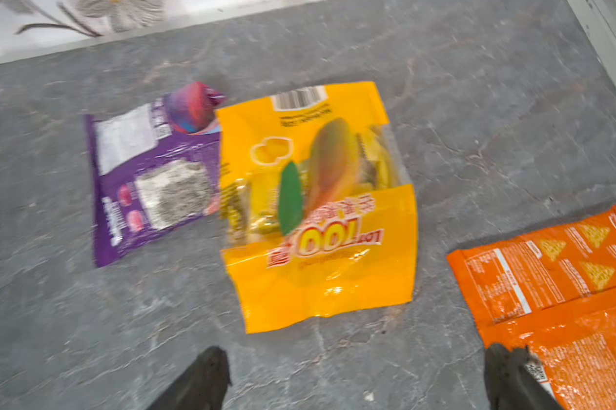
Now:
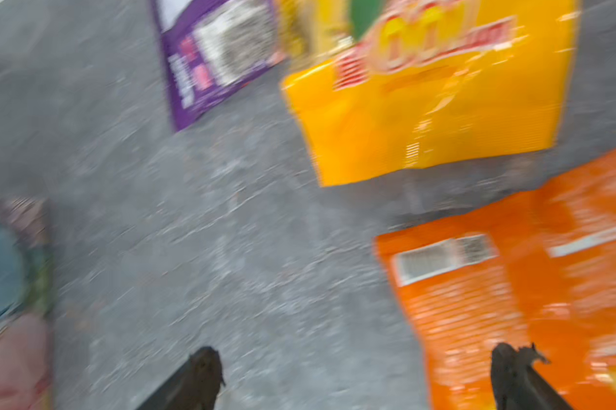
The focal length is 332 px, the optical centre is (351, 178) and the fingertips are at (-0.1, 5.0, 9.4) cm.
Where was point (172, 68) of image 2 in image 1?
[105, 209]
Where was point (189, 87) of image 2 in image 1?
[121, 228]
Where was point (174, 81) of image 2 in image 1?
[104, 220]
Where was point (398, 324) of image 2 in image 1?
out of view
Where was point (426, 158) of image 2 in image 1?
[330, 309]
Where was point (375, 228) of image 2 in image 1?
[288, 364]
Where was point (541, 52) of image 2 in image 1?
[399, 248]
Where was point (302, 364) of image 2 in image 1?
out of view
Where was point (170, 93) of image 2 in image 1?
[97, 231]
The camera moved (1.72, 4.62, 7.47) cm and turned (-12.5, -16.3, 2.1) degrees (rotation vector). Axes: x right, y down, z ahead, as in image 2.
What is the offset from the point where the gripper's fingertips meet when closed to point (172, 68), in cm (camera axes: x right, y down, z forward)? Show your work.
In image 1: (105, 209)
Lens distortion: small, but non-square pixels can throw off triangulation
Depth by eye ~ 27.2 cm
Right of the camera ~ -14.8 cm
Down from the camera ~ -8.5 cm
Offset = (right, down, depth) - fingertips = (-14.8, -8.5, 27.2) - (-0.1, 5.0, 9.4) = (-14.7, -13.5, 17.8) cm
Between the fingers? no
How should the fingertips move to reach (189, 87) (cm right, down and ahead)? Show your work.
In image 1: (121, 228)
Lens distortion: small, but non-square pixels can throw off triangulation
Depth by eye ~ 26.6 cm
Right of the camera ~ -13.1 cm
Down from the camera ~ -6.8 cm
Offset = (right, down, depth) - fingertips = (-13.1, -6.8, 26.6) - (-0.1, 5.0, 9.4) = (-13.0, -11.8, 17.2) cm
Between the fingers? no
